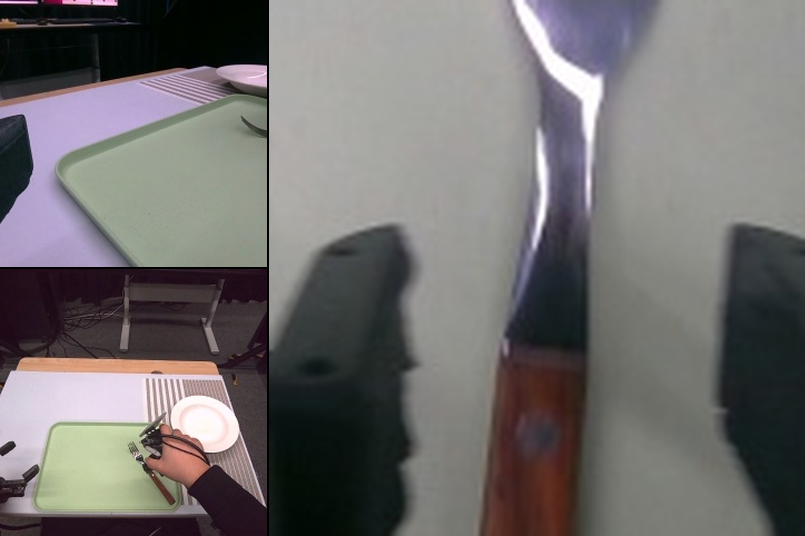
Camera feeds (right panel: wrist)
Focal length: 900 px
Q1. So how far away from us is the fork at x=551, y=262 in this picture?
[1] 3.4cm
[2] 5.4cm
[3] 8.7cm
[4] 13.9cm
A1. [4]

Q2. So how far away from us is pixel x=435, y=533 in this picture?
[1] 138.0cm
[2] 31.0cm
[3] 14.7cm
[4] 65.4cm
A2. [3]

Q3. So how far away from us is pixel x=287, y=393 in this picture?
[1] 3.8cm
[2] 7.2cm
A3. [2]

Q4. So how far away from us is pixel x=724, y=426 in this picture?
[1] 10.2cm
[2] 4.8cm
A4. [1]

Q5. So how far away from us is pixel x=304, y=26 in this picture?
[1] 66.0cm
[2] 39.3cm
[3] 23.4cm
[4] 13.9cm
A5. [4]

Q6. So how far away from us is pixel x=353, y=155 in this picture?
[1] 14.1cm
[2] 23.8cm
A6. [1]

